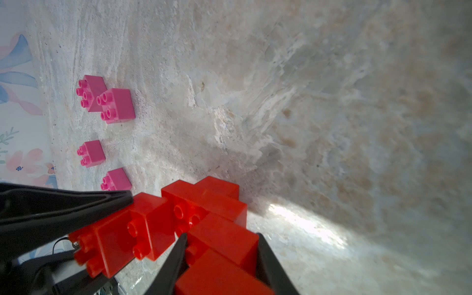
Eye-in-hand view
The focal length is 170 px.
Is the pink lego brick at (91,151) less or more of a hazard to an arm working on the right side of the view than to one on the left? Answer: less
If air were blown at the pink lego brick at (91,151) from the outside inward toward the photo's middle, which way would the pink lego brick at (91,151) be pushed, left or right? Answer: right
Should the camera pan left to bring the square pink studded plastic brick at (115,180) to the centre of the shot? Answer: yes
